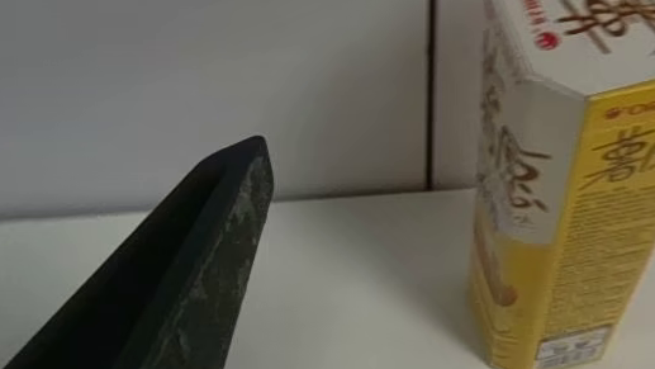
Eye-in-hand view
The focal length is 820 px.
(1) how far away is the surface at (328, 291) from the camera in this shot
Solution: 40.7 cm.
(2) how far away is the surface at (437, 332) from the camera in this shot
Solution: 39.0 cm.
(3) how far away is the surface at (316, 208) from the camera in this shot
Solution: 43.1 cm.
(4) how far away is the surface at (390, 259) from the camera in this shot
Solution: 41.2 cm.
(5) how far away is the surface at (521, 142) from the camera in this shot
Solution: 22.4 cm.
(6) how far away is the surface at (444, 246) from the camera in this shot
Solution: 41.2 cm.
